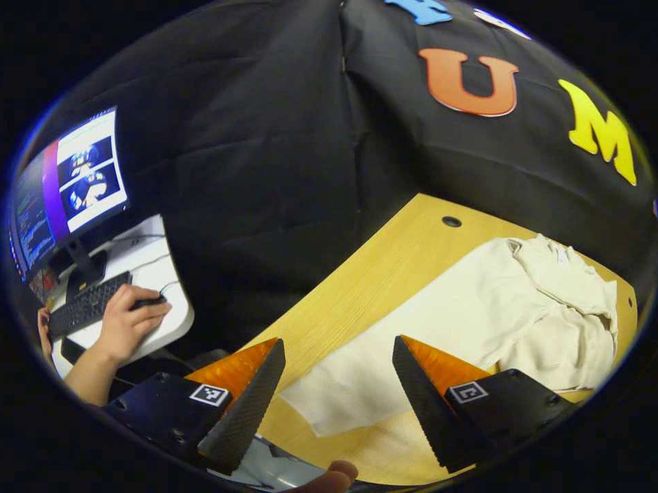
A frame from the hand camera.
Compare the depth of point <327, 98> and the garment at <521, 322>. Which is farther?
point <327, 98>
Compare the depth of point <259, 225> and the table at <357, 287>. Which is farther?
point <259, 225>
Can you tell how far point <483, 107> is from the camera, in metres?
0.368 metres
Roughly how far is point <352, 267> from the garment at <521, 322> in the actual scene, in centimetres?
29.7 centimetres
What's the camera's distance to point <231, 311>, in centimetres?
85.1 centimetres
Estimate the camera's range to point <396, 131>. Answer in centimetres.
59.1 centimetres
